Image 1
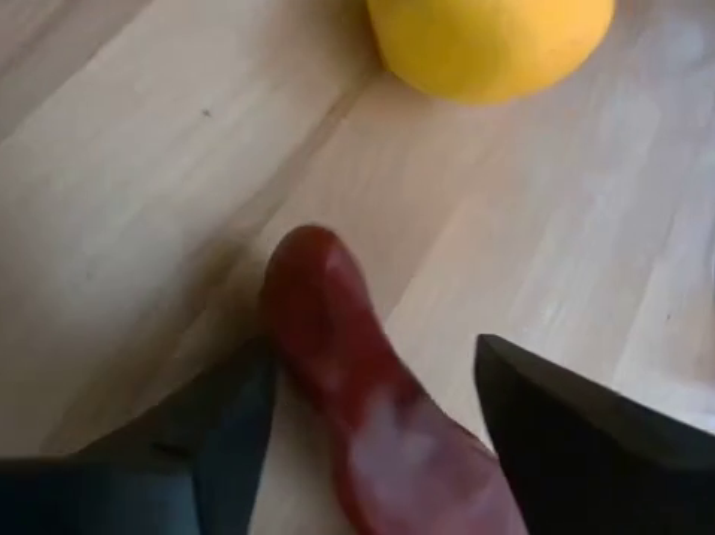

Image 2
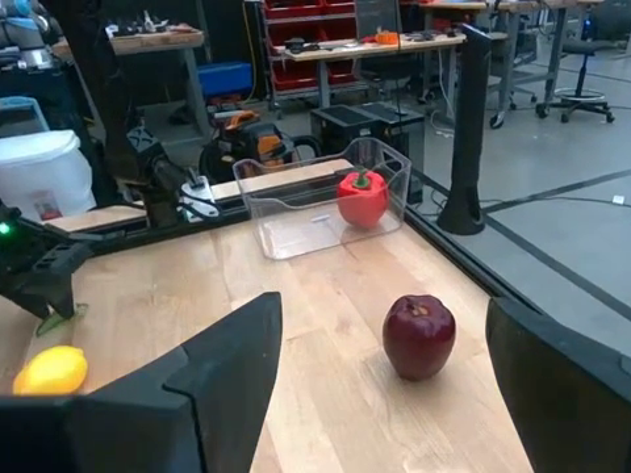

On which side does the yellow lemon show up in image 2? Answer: left
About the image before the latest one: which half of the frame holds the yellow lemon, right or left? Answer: right
